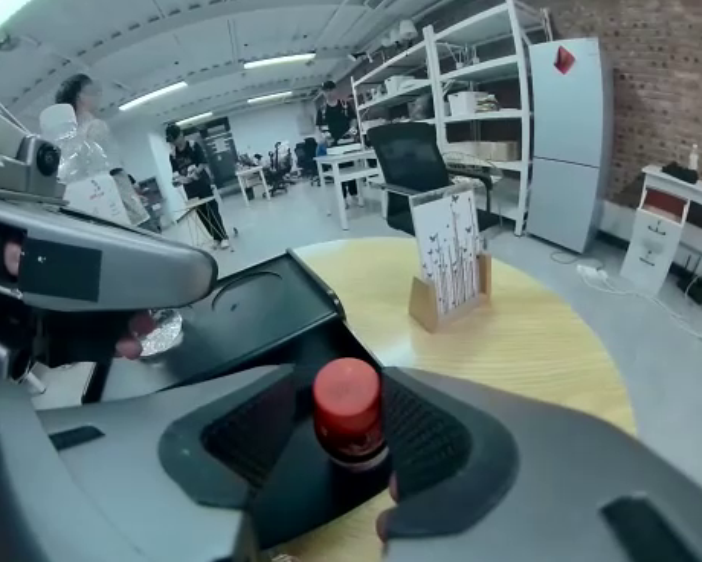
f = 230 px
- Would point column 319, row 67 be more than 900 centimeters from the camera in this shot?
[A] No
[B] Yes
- A
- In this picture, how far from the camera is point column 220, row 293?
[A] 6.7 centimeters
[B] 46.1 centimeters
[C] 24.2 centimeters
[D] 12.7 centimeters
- C
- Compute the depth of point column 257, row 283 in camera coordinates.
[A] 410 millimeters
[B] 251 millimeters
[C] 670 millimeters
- B
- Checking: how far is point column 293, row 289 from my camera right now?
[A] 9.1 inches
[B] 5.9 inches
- A
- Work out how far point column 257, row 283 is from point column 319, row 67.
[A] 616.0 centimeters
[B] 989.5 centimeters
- A
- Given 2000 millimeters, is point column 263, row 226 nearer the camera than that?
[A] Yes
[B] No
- B
